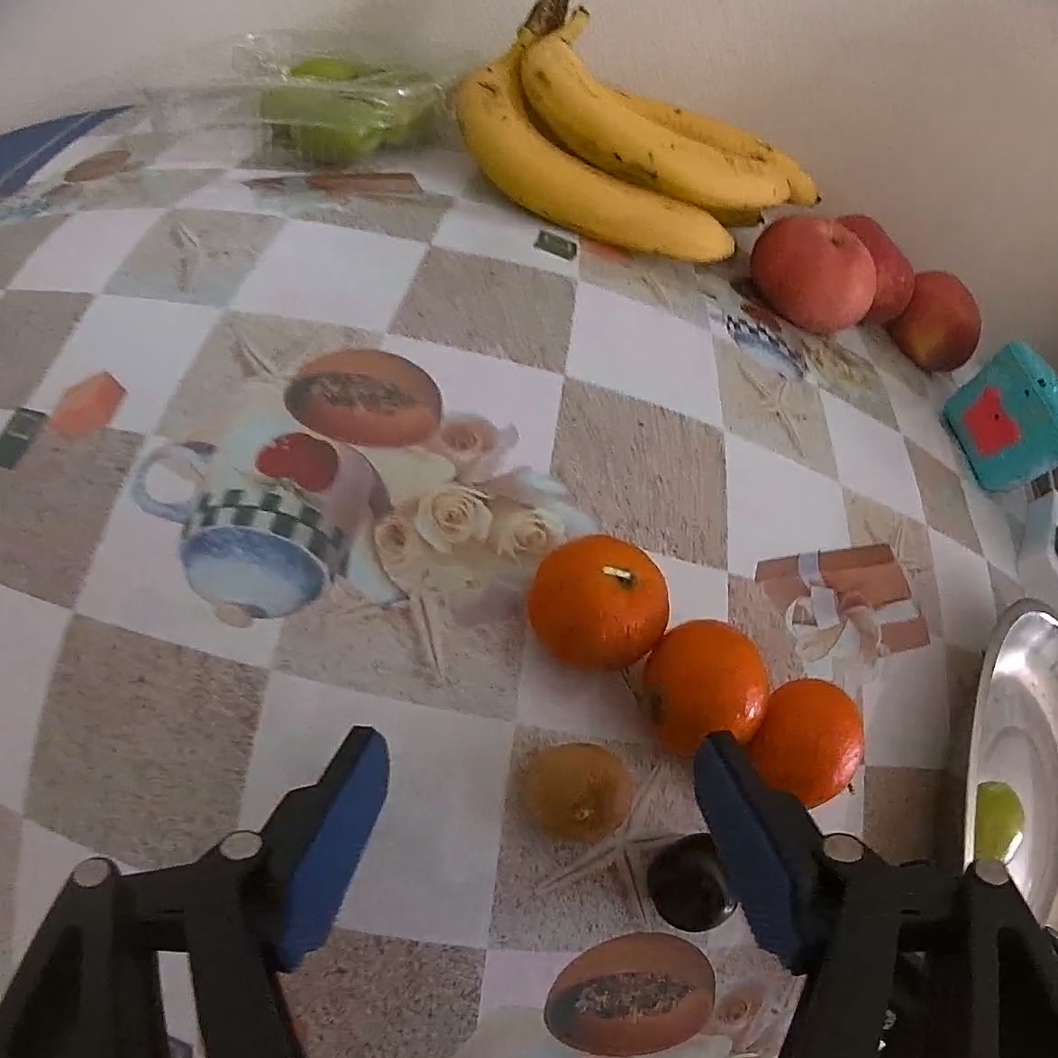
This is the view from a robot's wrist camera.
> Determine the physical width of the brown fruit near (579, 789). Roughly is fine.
27 millimeters
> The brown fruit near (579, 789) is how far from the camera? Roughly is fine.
121 millimeters
